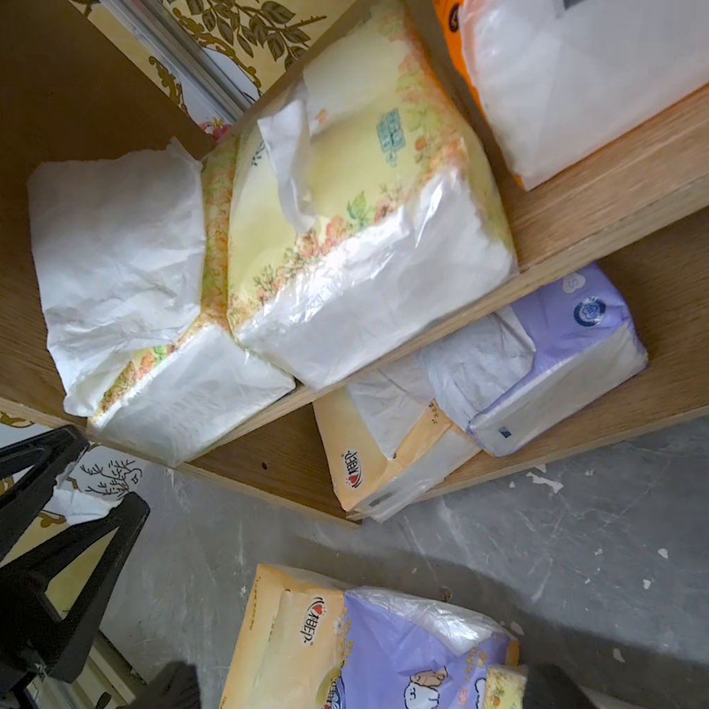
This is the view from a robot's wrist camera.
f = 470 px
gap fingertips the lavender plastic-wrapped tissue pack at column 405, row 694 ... 0.185 metres
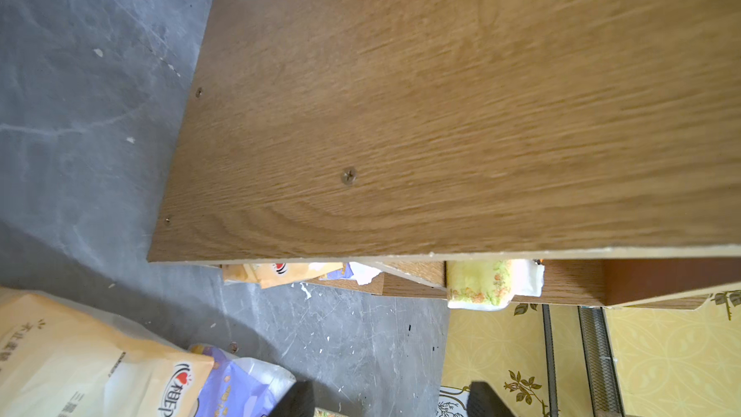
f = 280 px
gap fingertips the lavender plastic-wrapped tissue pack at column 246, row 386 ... 0.156 metres
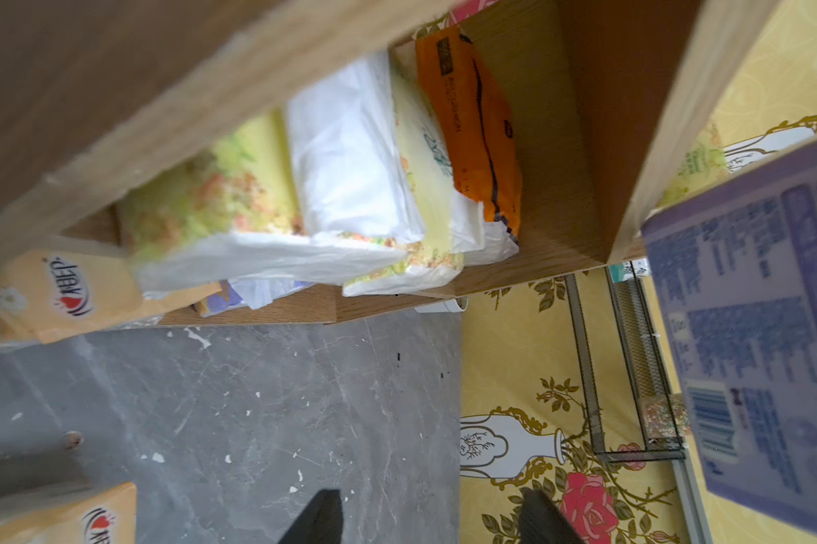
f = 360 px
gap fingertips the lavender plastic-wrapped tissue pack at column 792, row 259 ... 0.149 metres
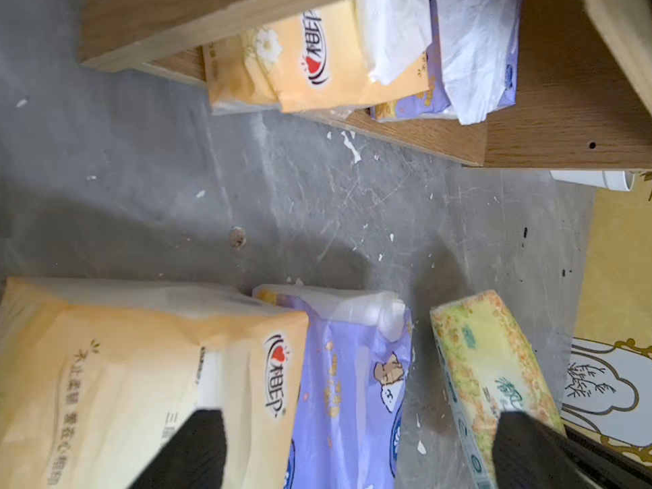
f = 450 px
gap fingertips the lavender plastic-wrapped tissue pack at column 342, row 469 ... 0.130 metres
